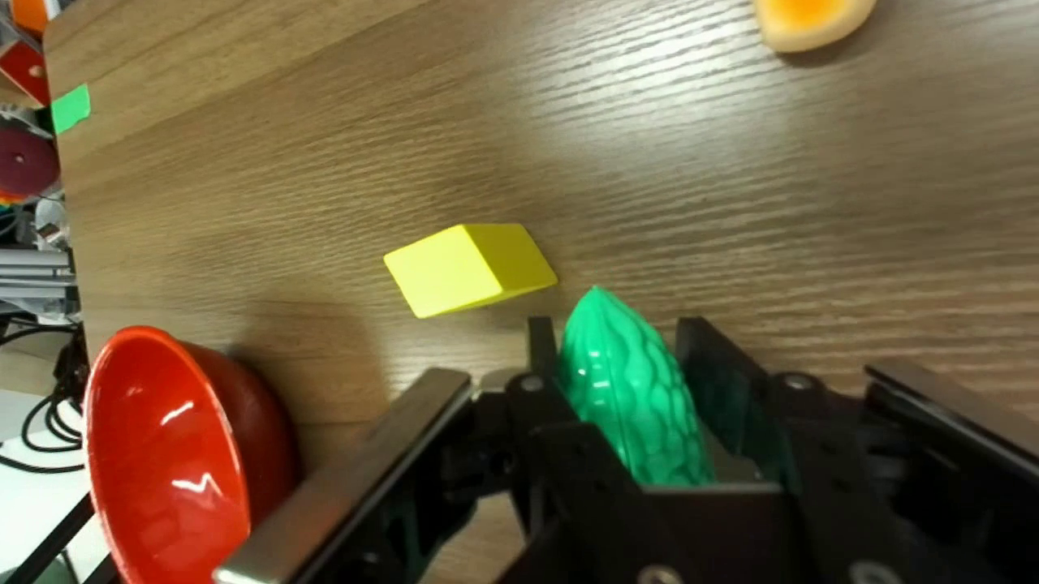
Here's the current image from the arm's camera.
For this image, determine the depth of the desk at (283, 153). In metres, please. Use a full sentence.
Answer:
The z-distance from the camera to the desk at (283, 153) is 0.311 metres.
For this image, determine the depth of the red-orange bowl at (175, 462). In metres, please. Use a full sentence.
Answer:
The z-distance from the camera to the red-orange bowl at (175, 462) is 0.366 metres.
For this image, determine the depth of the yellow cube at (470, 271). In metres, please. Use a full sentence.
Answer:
The z-distance from the camera to the yellow cube at (470, 271) is 0.202 metres.
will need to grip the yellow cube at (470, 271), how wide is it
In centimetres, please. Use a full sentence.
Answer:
Side to side, the width of the yellow cube at (470, 271) is about 2.9 centimetres.
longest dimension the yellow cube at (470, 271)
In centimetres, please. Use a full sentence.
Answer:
The estimate for the length of the yellow cube at (470, 271) is 5.6 centimetres.
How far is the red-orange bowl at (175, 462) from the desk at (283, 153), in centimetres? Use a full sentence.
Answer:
Going straight from the red-orange bowl at (175, 462) to the desk at (283, 153) covers 20.6 centimetres.
